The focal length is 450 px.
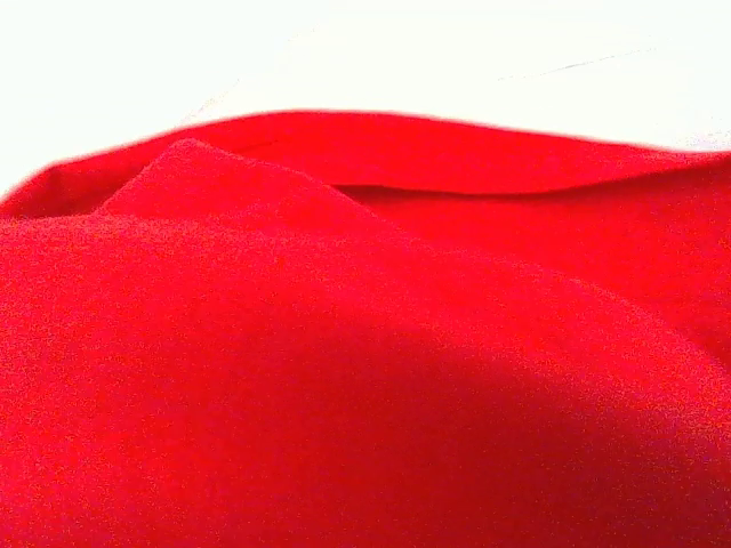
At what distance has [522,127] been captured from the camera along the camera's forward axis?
0.144 m

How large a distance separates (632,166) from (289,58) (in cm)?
11.8

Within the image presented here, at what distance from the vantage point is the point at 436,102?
148mm

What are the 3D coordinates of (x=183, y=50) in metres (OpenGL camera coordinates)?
(-0.063, 0.081, -0.159)

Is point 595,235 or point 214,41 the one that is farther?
point 214,41

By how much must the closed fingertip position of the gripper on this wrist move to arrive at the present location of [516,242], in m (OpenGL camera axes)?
(0.048, 0.045, -0.046)

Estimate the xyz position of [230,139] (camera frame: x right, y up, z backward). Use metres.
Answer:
(-0.042, 0.045, -0.147)

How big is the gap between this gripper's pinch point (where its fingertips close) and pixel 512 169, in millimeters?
97

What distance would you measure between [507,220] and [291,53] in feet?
0.308

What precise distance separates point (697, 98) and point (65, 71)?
216mm

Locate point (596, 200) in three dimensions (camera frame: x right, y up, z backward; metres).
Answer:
(0.075, 0.024, -0.140)

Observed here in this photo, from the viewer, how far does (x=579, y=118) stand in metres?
0.143

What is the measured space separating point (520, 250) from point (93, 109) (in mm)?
155

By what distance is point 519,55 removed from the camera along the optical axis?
14.9 centimetres

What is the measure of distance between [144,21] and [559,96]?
149 millimetres

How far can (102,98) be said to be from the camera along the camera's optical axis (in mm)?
158

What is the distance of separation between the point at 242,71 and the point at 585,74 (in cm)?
11.6

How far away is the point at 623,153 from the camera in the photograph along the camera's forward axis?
0.455 feet

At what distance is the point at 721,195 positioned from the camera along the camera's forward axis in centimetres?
13.5

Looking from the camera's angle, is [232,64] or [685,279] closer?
[685,279]

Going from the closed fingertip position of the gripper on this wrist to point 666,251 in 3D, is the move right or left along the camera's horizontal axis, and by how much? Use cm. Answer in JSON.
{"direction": "right", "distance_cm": 9.2}

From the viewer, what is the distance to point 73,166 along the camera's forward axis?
0.448ft

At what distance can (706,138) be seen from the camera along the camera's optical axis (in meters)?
0.139

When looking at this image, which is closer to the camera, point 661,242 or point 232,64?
point 661,242
